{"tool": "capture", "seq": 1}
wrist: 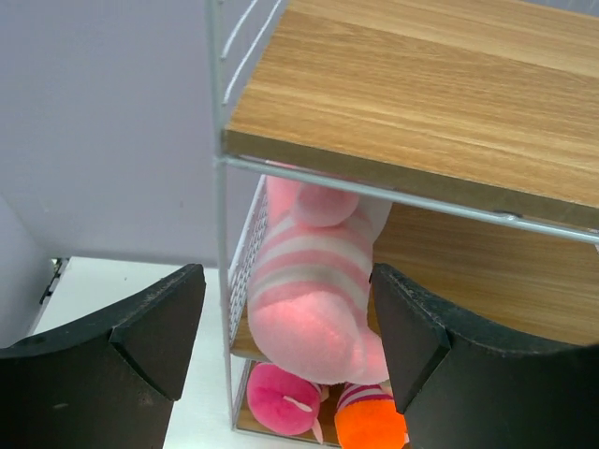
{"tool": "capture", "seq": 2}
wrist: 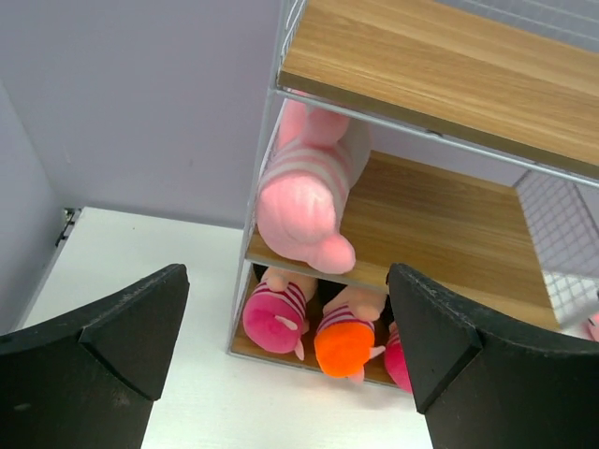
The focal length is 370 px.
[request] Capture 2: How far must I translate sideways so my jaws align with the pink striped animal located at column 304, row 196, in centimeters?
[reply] right: 0.8
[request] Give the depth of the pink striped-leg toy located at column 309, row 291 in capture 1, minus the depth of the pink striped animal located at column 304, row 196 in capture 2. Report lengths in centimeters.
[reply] -6.3
